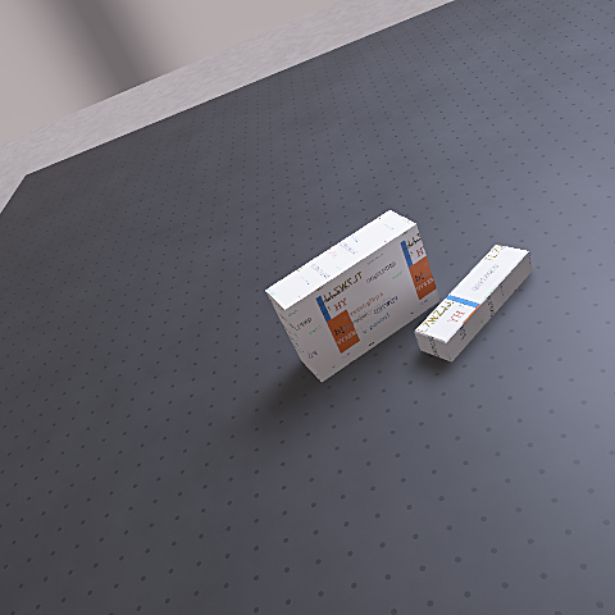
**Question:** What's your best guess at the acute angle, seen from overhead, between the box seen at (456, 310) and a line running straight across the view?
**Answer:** around 44 deg

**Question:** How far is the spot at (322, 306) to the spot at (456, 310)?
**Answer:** around 7.4 cm

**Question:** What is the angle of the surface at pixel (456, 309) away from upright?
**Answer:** around 90 deg

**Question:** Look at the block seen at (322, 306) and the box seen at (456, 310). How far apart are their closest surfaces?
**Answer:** around 1.5 cm

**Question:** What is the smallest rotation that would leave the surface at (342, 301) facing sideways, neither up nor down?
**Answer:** around 0 deg

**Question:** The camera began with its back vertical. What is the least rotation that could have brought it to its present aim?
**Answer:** around 35 deg

